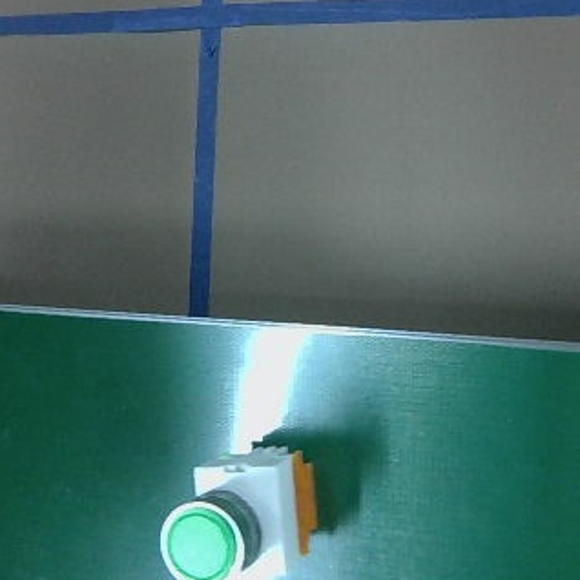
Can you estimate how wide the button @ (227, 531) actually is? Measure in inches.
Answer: Approx. 1.1 in.
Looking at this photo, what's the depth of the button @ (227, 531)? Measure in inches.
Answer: Approx. 10.6 in.
